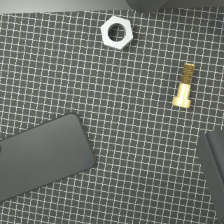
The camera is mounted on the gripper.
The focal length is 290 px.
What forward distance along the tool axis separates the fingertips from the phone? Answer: about 12.4 centimeters
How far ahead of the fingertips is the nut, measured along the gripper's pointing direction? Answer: about 21.0 centimeters
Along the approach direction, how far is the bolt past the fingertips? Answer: about 16.0 centimeters
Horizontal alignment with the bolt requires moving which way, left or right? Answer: right
